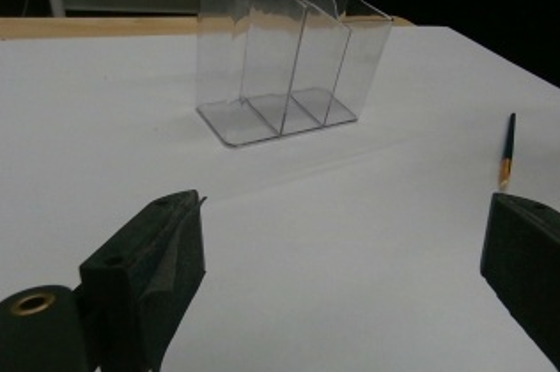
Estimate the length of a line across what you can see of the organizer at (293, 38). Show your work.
True span ≈ 13.2 cm
Edges: (197, 65), (376, 65)
Apparent span = 376 - 197 = 179 px
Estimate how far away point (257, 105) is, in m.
0.253
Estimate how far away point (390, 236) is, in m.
0.234
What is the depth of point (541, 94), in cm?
48.9
